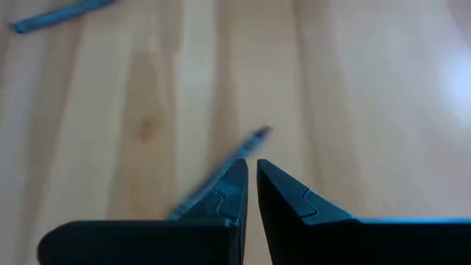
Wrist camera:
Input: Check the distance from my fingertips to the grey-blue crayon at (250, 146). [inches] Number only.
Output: 1.8
